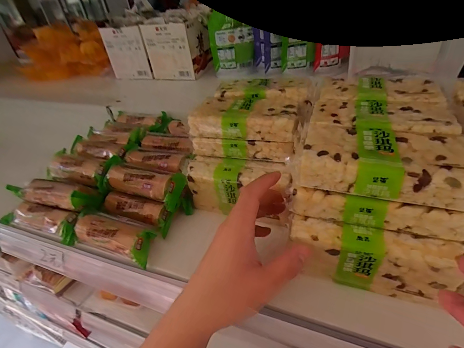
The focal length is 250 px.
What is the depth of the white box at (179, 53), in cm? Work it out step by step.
Endpoints: (144, 45), (209, 45)
Actual size ≈ 18.5 cm
Size in the image = 209 − 144 = 65 px
Distance from the camera = focal length × actual size ÷ size in the image = 250 × 18.5 ÷ 65 = 71.2 cm
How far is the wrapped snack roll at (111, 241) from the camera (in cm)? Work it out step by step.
Endpoints: (76, 221), (149, 250)
Actual size ≈ 10.7 cm
Size in the image = √((149 − 76)² + (250 − 221)²) = 79 px
Distance from the camera = focal length × actual size ÷ size in the image = 250 × 10.7 ÷ 79 = 33.9 cm
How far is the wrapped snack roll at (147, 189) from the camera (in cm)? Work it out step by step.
Endpoints: (110, 168), (181, 196)
Actual size ≈ 11.8 cm
Size in the image = √((181 − 110)² + (196 − 168)²) = 76 px
Distance from the camera = focal length × actual size ÷ size in the image = 250 × 11.8 ÷ 76 = 38.8 cm
